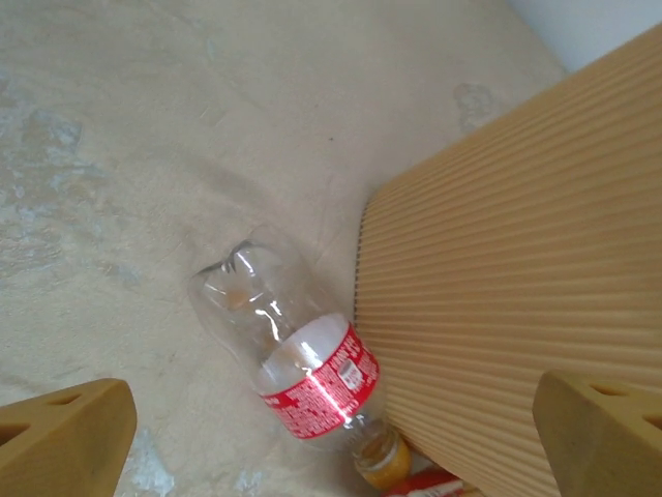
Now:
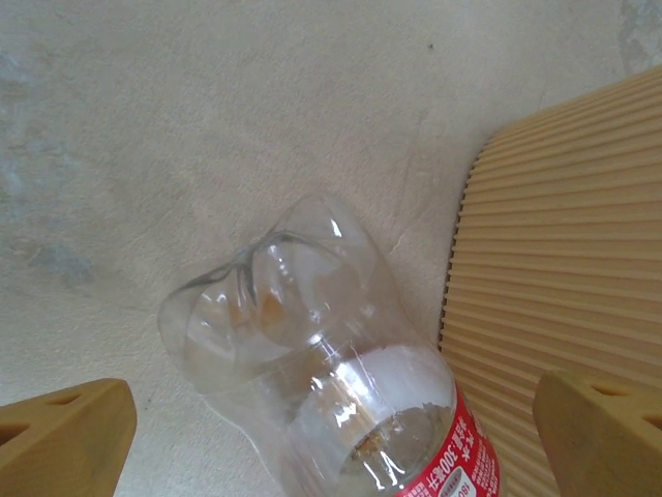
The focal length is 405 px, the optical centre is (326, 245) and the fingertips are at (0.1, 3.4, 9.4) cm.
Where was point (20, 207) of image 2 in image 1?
[100, 243]
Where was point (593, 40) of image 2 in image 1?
[440, 126]
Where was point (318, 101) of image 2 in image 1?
[264, 176]
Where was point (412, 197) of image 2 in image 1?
[328, 229]
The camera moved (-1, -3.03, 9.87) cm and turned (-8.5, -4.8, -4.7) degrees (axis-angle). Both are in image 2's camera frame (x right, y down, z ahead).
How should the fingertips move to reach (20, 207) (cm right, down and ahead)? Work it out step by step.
Same point in image 1: (100, 243)
Lens distortion: small
Corrected for the turn = (100, 243) rotated by (8.5, 4.8, 4.7) degrees = (143, 167)
Parallax in x = 143 - 20 = 123 px
Pixels from centre = 143 - 326 = -183 px
Depth = (focal length × move right - pixels from centre × move ahead) / parallax = (405 × (-1) - (-183) × 9.87) / 123 = (-405 - (-1806.21)) / 123 = 1401.21 / 123 = 11.4 cm
Right of the camera ≈ -8.8 cm
Down from the camera ≈ -1.1 cm
From the fingertips = (right, down, depth) - fingertips = (-8.8, -1.1, 11.4) - (0.1, 3.4, 9.4) = (-8.9, -4.5, 2.0) cm
Between the fingers? no
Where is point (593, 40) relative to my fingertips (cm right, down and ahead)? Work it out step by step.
Same point in image 1: (440, 126)
Lens distortion: small
Corrected for the turn = (440, 126) rotated by (8.5, 4.8, 4.7) degrees = (498, 65)
Parallax in x = 498 - 593 = -95 px
Pixels from centre = 498 - 326 = 172 px
Depth = (focal length × move right - pixels from centre × move ahead) / parallax = (405 × (-1) - 172 × 9.87) / (-95) = (-405 - 1697.64) / (-95) = -2102.64 / (-95) = 22.1 cm
Right of the camera ≈ 14.8 cm
Down from the camera ≈ -11.4 cm
From the fingertips = (right, down, depth) - fingertips = (14.8, -11.4, 22.1) - (0.1, 3.4, 9.4) = (14.7, -14.8, 12.7) cm
Between the fingers? no
